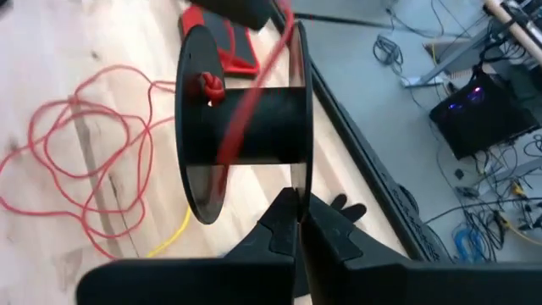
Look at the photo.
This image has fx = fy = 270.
[request] With depth held fixed, what translation aligns the gripper with the small black reel?
[reply] Left 9 mm / up 25 mm
[request] Where along the depth axis is the small black reel, counting from the camera?
[reply] 97 mm
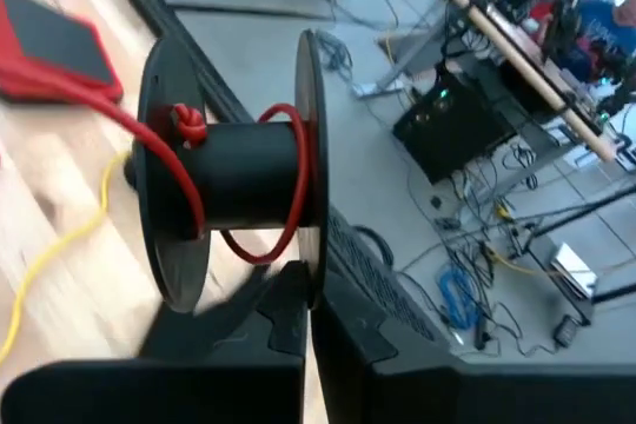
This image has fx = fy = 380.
[request] With depth held fixed, what translation aligns the gripper with the small black reel?
[reply] Left 19 mm / up 31 mm
[request] Where along the depth axis is the small black reel, counting from the camera?
[reply] 103 mm
